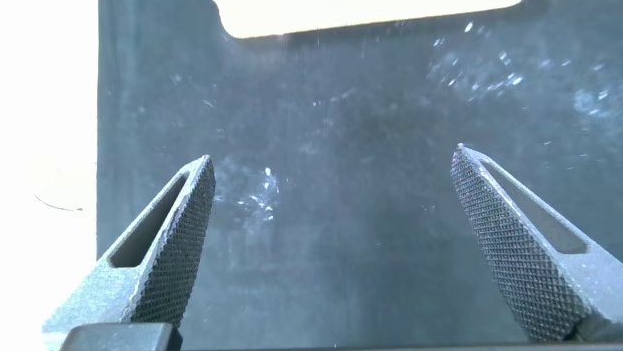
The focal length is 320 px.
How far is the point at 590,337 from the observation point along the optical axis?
0.067 metres

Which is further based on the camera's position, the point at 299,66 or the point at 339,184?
the point at 299,66

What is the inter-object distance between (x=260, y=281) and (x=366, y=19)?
13.77 inches

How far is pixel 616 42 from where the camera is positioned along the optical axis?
1.324 ft

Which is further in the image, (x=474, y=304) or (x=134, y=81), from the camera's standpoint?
(x=134, y=81)

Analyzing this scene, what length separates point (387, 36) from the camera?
41.7 cm

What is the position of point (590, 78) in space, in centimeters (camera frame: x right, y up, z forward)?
(34.2, 11.9, 39.6)

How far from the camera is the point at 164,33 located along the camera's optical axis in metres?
0.427

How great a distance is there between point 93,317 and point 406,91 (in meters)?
0.396

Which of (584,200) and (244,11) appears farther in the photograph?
(244,11)

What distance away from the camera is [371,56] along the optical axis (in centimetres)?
41.3

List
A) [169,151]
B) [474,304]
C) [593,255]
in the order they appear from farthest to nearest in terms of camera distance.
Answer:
[169,151]
[474,304]
[593,255]

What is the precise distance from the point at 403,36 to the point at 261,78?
0.191 metres

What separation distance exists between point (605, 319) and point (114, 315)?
0.322 ft

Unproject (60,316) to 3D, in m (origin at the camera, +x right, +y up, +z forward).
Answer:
(-0.053, -0.030, 0.067)

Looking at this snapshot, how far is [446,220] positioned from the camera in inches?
14.49

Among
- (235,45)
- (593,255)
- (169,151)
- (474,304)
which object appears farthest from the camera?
(235,45)

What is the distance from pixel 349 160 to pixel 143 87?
0.281 metres

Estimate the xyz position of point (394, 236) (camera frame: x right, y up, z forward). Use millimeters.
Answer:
(94, -69, 366)

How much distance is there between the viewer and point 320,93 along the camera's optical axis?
0.404m

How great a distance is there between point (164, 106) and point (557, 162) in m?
0.480

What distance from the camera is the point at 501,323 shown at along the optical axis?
1.132 feet

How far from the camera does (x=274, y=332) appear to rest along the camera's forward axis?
1.144ft
